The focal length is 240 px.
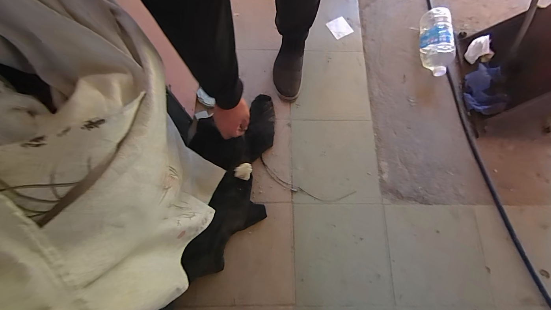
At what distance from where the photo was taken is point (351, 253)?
2.479 ft

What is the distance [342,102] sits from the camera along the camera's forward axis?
2.931 ft

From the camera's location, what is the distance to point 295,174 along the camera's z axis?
81.6 cm

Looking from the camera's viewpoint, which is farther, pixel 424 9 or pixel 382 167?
pixel 424 9

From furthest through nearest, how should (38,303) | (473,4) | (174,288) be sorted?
(473,4), (174,288), (38,303)

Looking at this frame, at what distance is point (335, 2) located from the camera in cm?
102.4

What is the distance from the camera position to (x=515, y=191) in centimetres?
81.9

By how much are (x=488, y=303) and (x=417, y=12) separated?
109.9 cm

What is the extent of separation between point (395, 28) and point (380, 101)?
1.163 feet

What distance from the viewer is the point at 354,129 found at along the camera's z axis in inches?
33.69

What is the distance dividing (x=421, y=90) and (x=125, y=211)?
1.007m

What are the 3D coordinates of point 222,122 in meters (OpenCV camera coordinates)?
(-0.139, -0.087, 0.628)

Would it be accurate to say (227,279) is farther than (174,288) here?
Yes

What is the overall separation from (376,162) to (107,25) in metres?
0.804

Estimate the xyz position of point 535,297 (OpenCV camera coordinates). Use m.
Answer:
(0.782, 0.427, 0.714)

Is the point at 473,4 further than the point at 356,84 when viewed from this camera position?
Yes

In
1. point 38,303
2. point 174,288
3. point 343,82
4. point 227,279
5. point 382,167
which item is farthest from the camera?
point 343,82

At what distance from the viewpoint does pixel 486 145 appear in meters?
0.860

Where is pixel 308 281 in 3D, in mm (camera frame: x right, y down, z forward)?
(101, 387, 731)

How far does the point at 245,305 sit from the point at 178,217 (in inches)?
14.93

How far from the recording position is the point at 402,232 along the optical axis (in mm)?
775

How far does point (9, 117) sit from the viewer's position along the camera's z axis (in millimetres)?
256

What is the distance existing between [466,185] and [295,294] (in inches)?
26.69
